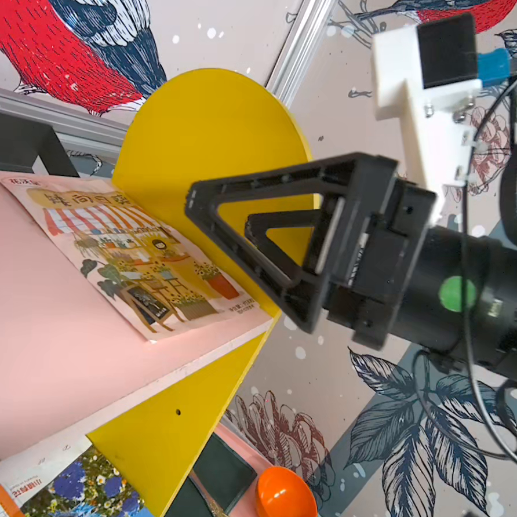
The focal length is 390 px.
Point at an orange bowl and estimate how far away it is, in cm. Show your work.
Location: (286, 501)
Edges: (256, 502), (315, 502)
Apparent size = 315 - 256 = 59 px
Actual size ≈ 10.2 cm
Distance from the camera = focal length · actual size / apparent size = 390 · 10.2 / 59 = 67.4 cm
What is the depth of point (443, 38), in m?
0.18
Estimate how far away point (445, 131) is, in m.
0.19
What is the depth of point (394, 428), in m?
0.70
